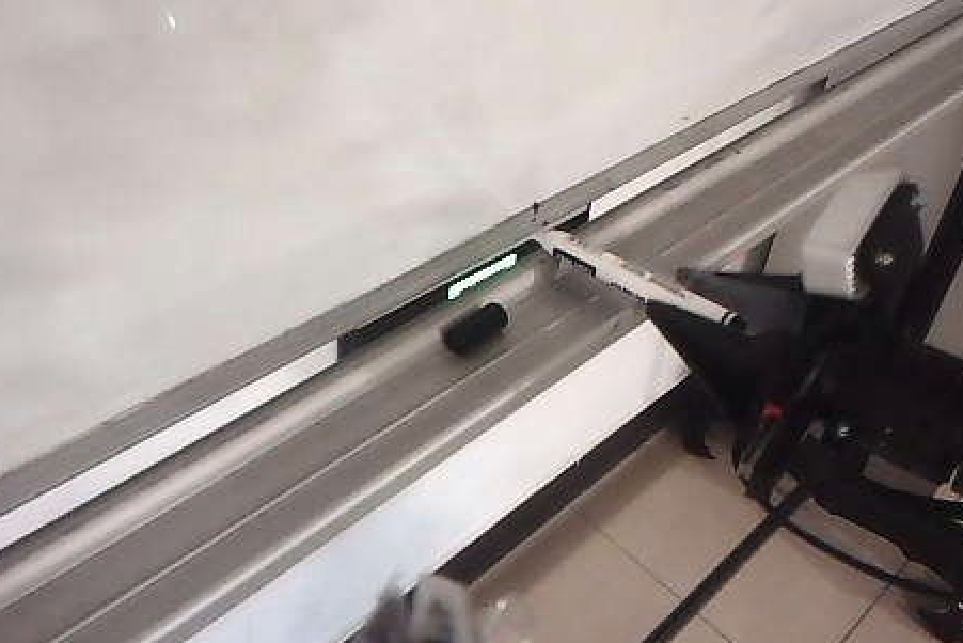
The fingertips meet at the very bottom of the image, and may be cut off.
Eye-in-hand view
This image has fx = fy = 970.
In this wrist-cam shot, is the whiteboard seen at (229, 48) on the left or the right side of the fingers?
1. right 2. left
2. left
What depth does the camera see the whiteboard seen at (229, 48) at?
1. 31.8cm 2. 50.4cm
1. 31.8cm
